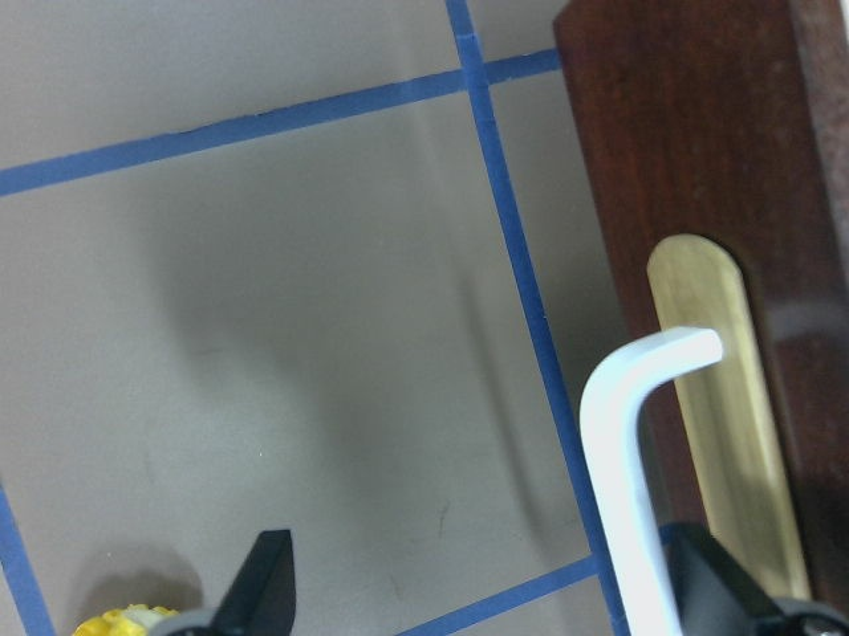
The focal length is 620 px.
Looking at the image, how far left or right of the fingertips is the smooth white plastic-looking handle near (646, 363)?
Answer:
3.4 centimeters right
